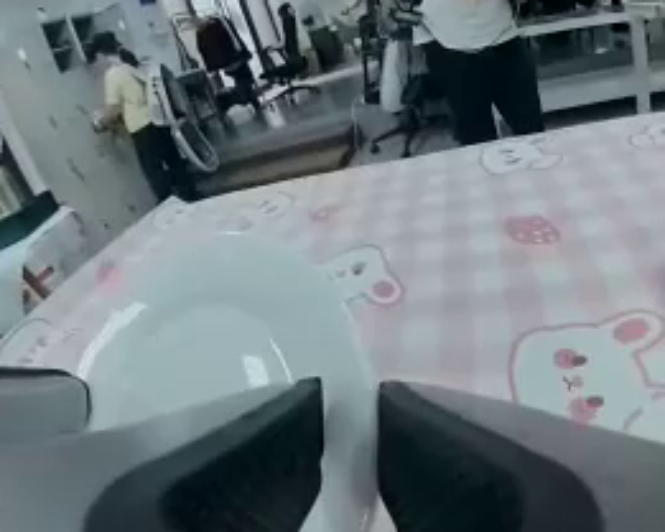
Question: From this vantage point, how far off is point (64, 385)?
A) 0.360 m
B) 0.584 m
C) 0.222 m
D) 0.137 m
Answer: D)

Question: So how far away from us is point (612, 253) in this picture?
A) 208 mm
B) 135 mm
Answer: A)

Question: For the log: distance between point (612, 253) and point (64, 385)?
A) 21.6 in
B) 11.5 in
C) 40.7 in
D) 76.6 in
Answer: B)

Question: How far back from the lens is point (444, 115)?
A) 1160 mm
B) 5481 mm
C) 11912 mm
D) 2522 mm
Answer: D)

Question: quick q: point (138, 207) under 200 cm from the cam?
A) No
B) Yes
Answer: A)

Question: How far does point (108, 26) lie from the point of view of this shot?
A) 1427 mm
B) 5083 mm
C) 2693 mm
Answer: C)

